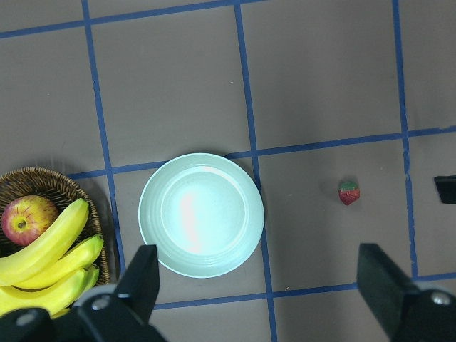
the plate distance from lens ... 53.3 centimetres.
true width of the plate ... 19.4 centimetres.
